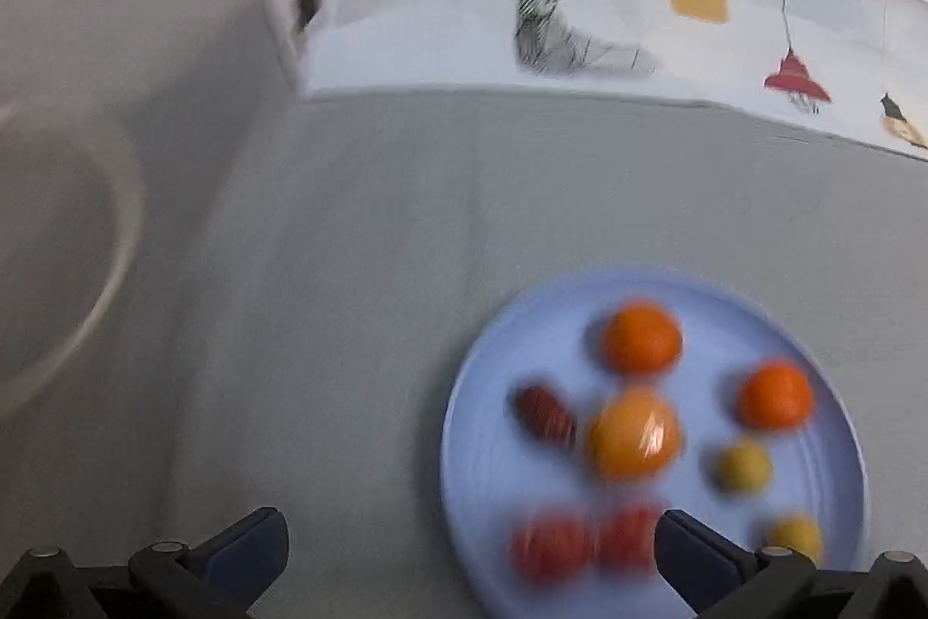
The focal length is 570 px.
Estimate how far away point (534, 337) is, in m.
0.26
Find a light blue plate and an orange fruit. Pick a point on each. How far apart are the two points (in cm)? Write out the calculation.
Light blue plate: pixel (498, 475), depth ≈ 23.3 cm
Orange fruit: pixel (641, 341), depth ≈ 24.9 cm
Gap in the image plane ≈ 8.7 cm
Depth gap = 24.9 − 23.3 = 1.6 cm
Distance = √(gap in the image plane² + depth gap²) = √(8.7² + 1.6²) = 8.8 cm
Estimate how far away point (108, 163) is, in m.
0.16
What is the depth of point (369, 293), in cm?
28.8
